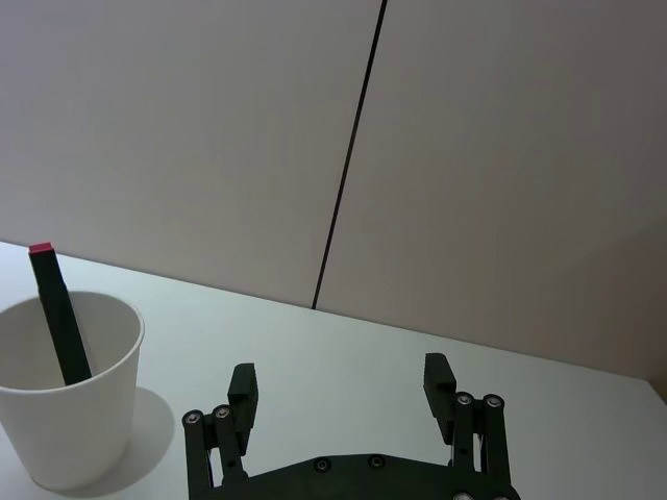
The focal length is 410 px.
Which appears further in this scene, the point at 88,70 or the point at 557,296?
the point at 557,296

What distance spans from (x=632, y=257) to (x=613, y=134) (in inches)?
7.40

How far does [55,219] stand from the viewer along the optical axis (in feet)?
1.911

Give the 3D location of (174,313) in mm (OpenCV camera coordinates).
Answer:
(-212, 83, 538)

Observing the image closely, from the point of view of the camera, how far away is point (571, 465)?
0.489 metres

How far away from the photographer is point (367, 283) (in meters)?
0.608

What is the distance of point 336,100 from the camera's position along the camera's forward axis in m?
0.476

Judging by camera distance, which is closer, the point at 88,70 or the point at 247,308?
the point at 88,70

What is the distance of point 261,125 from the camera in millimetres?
498

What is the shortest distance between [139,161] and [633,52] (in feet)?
1.925

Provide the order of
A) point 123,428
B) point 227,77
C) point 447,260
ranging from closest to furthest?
point 123,428, point 227,77, point 447,260

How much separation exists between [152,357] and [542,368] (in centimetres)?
54.8

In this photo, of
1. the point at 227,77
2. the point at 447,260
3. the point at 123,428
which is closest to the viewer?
the point at 123,428

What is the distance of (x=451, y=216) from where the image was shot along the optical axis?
1.771 feet

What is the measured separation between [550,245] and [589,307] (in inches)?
5.27

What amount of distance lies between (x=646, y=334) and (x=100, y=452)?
0.733 meters

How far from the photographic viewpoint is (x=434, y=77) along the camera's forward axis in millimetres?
454

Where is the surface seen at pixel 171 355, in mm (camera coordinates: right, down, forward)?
(-194, 125, 482)

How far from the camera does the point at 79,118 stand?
507 mm

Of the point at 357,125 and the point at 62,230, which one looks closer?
the point at 357,125

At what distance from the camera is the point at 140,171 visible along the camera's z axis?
1.769ft

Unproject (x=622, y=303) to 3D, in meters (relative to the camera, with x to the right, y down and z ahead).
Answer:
(0.421, 0.079, 0.594)

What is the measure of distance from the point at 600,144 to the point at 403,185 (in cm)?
23.3
